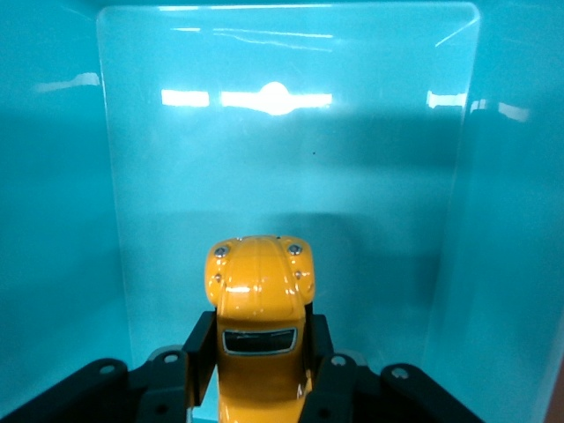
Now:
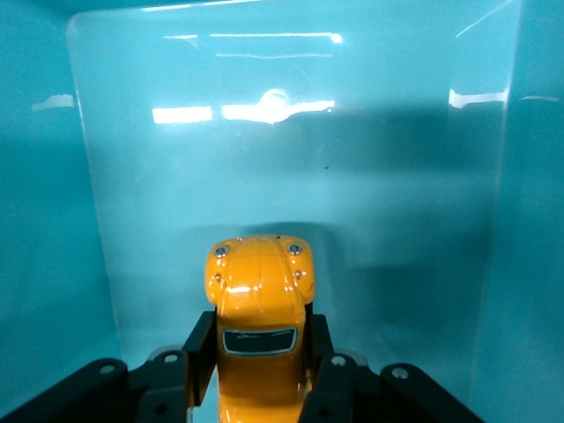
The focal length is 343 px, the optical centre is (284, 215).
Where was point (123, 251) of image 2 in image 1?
[134, 216]
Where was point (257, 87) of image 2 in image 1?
[259, 80]
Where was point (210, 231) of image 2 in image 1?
[211, 203]
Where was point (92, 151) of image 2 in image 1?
[111, 126]
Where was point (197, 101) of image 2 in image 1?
[206, 89]
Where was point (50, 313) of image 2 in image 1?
[72, 263]
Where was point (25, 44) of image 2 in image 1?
[62, 31]
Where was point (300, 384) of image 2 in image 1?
moved
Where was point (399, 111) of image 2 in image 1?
[380, 109]
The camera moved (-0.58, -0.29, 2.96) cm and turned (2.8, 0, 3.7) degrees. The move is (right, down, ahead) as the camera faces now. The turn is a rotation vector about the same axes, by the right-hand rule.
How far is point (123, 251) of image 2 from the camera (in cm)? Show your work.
Same point in image 1: (134, 216)
Lens distortion: small
Corrected for the turn = (134, 216) rotated by (-2.8, 0, -3.7) degrees = (135, 242)
Disparity in x = 135 - 123 = 12 px
Pixels from centre = 135 - 284 = -149 px
Depth = (focal length * move right - pixels from centre * move ahead) / disparity = (343 * (-0.58) - (-149) * 2.96) / 12 = (-198.94 - (-441.04)) / 12 = 242.1 / 12 = 20.2 cm
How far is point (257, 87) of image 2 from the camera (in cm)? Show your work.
Same point in image 1: (259, 80)
Lens distortion: small
Corrected for the turn = (259, 80) rotated by (-2.8, 0, -3.7) degrees = (251, 101)
Disparity in y = 101 - 87 = 14 px
Pixels from centre = 101 - 215 = -114 px
Depth = (focal length * move down - pixels from centre * move ahead) / disparity = (343 * (-0.29) - (-114) * 2.96) / 14 = (-99.47 - (-337.44)) / 14 = 237.97 / 14 = 17.0 cm
